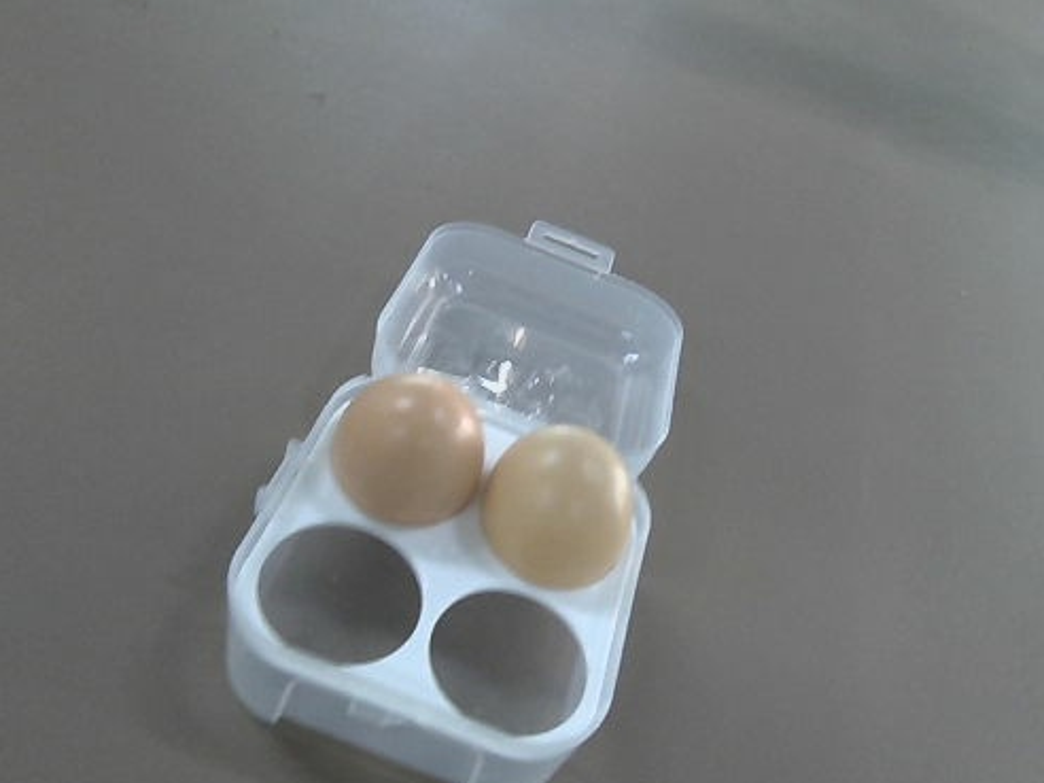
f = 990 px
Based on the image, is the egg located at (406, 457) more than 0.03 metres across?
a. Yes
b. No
a.

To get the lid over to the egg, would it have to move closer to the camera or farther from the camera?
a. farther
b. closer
b.

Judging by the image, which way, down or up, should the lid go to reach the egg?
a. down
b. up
a.

